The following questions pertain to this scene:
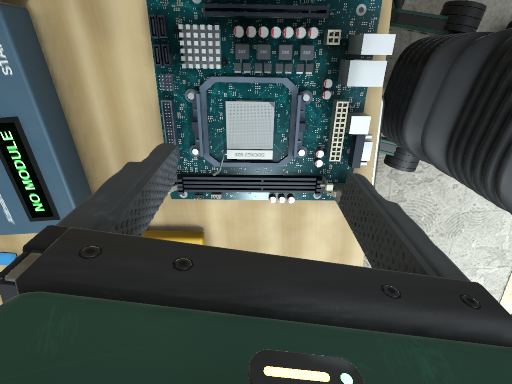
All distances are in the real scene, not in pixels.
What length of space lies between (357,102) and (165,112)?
166mm

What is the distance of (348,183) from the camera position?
0.181 metres

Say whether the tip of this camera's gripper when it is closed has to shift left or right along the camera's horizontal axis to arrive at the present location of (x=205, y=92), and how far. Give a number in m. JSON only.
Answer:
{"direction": "left", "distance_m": 0.046}

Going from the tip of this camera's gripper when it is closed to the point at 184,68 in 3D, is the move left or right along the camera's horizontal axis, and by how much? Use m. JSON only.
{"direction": "left", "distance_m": 0.062}

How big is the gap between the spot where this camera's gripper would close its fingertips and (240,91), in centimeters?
10.0

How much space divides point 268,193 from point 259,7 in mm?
157

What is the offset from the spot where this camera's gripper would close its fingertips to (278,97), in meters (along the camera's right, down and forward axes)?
(0.016, -0.071, 0.067)

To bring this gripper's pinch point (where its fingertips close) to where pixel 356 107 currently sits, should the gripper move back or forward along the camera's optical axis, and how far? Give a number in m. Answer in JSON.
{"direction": "forward", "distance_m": 0.071}

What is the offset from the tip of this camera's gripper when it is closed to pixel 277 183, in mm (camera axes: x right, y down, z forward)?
(17, 2, 94)

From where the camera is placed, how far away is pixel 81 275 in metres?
0.060

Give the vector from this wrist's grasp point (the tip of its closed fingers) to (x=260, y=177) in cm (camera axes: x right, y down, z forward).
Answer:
(0.1, -0.4, 9.1)

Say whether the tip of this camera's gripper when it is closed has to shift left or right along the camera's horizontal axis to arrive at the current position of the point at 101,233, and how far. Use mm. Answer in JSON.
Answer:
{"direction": "left", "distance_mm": 42}

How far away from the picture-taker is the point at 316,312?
0.202 feet

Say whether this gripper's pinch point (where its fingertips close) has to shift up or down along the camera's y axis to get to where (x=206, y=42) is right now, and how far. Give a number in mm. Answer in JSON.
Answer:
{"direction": "up", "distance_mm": 107}

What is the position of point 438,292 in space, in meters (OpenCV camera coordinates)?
(0.046, 0.025, 0.074)

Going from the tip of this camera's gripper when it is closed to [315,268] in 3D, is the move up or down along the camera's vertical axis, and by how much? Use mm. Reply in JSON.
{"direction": "down", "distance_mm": 29}

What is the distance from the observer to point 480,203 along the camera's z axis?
3.907ft

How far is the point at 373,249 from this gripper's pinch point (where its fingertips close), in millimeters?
79

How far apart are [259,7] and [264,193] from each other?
157mm

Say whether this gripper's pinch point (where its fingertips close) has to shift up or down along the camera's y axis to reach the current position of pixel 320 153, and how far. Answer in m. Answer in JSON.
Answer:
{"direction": "up", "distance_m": 0.025}
